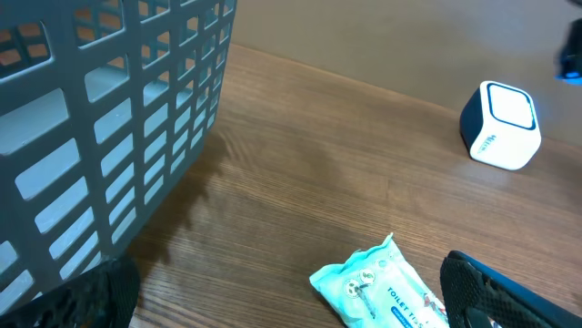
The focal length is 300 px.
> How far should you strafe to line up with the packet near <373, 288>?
6.2 cm to the right.
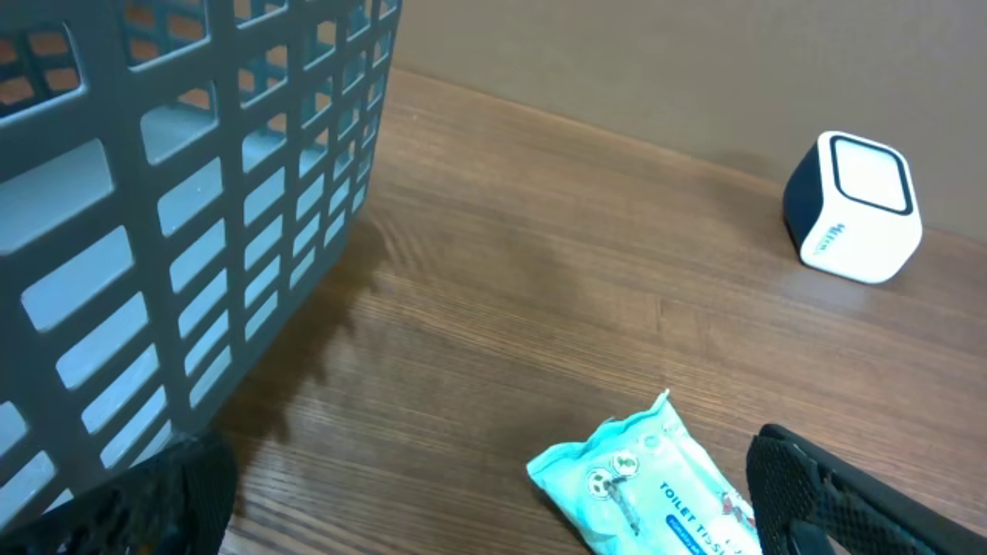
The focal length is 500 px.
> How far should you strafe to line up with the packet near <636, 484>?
6.3 cm to the right.
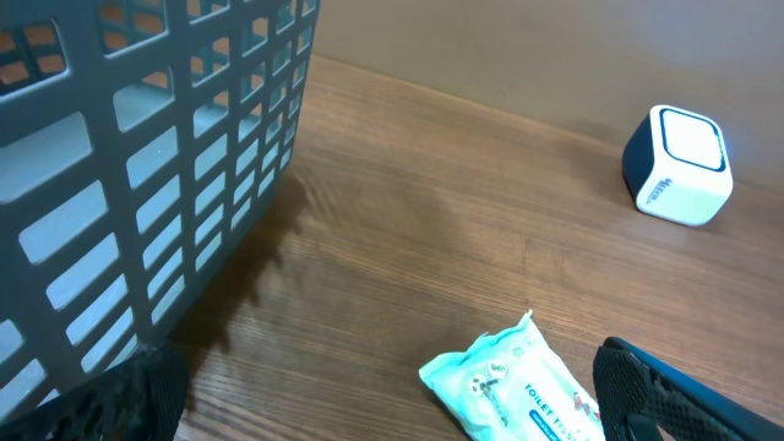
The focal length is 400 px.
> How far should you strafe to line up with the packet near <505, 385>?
6.3 cm to the right.
